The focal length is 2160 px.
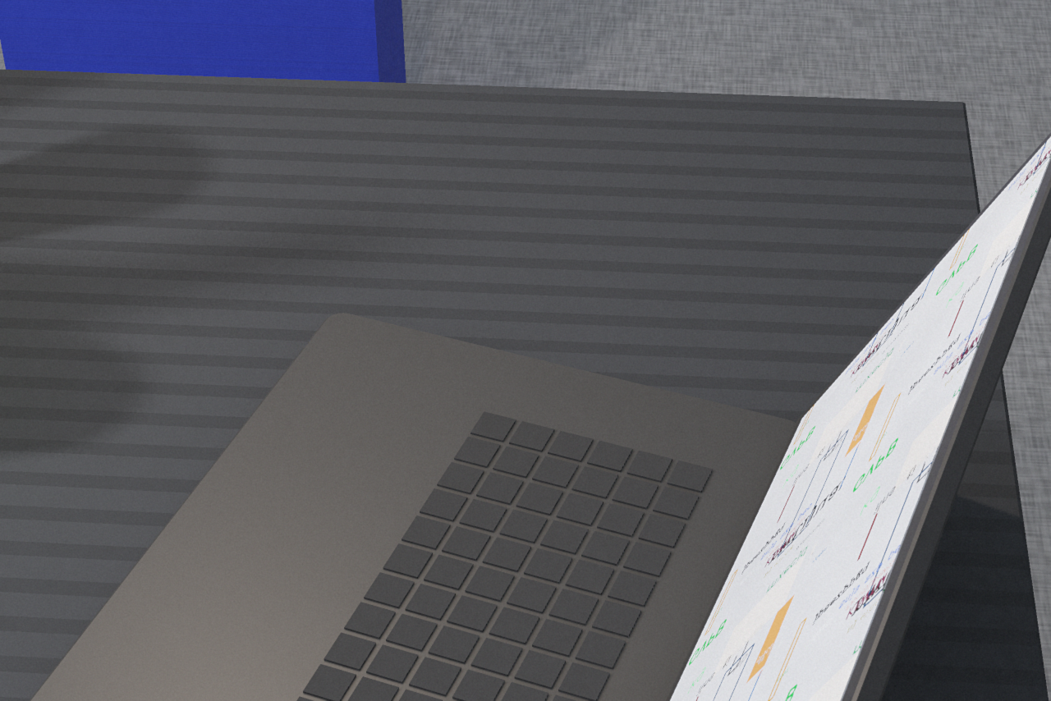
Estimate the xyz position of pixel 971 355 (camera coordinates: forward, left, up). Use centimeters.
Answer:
(73.2, -15.1, -0.2)

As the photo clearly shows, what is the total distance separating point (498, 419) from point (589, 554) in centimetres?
9.8

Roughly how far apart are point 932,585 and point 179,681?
1.051 ft

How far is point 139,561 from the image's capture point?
92.6 cm

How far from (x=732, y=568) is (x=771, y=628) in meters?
0.153

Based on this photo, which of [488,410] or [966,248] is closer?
[966,248]

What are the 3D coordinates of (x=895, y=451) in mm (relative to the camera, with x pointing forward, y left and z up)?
(749, -128, -35)

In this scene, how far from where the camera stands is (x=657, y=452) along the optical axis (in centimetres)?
97.8

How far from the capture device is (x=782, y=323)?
1.071 meters

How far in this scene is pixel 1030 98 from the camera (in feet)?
9.459

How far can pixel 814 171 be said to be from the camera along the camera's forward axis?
3.864 feet

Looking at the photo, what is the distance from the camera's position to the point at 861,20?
120.12 inches

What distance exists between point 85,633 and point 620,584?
22.3 centimetres

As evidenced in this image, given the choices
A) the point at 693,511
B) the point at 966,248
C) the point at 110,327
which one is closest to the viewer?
the point at 966,248

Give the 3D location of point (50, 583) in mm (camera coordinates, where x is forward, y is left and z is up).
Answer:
(934, 205, -101)

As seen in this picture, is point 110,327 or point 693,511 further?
point 110,327

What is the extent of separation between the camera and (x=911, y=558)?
2.108 ft

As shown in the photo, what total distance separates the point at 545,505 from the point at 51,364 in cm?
26.8

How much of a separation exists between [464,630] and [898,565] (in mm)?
287

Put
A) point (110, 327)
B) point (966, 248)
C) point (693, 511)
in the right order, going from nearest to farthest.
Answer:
point (966, 248), point (693, 511), point (110, 327)

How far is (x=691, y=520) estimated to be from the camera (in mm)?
942

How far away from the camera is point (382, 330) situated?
3.450 ft
